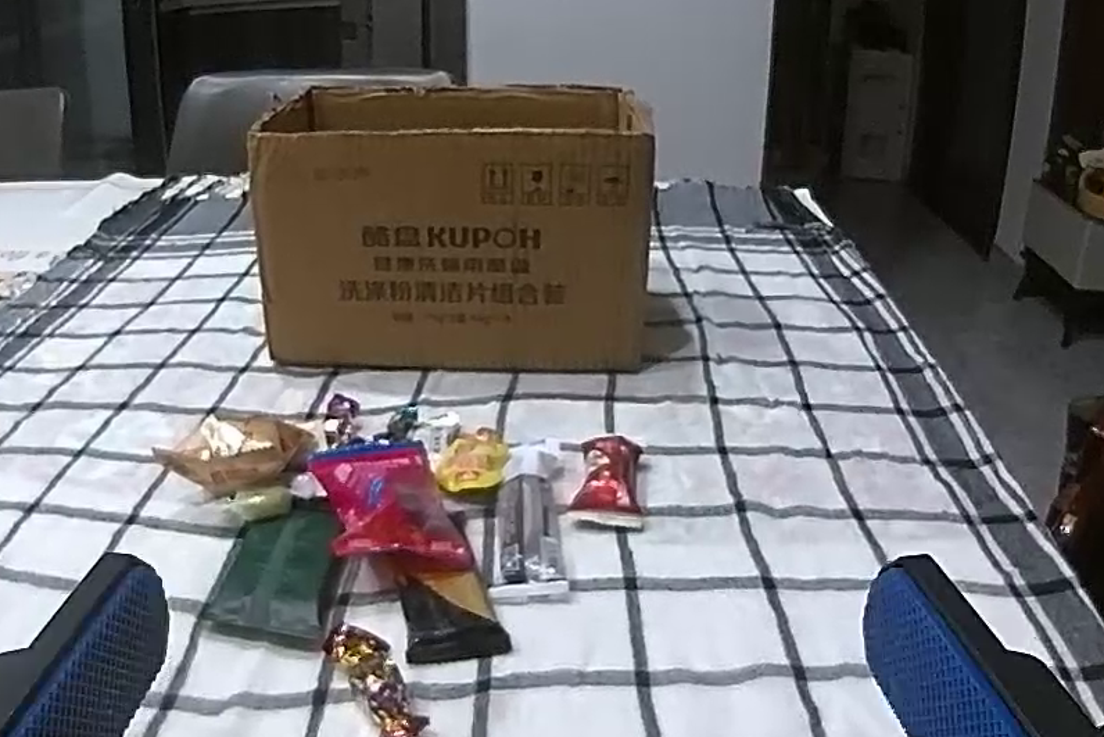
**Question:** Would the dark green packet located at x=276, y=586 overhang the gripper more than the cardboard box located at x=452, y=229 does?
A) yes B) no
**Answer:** B

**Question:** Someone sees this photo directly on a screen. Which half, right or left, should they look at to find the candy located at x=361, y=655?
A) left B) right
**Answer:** A

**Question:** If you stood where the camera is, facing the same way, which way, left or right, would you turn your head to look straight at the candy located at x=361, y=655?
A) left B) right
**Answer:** A

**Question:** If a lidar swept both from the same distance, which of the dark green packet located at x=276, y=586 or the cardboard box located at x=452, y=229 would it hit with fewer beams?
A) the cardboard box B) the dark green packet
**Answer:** B

